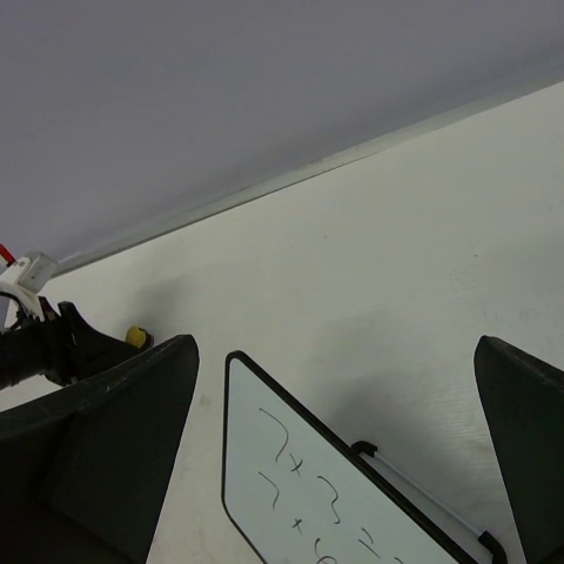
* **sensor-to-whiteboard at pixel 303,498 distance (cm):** 34.2
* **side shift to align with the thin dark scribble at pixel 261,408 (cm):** left 5.4
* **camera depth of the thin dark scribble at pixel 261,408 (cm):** 35.1
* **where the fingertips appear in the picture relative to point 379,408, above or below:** above
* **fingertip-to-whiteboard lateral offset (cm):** left 2.1
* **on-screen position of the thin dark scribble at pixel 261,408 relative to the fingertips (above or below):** below
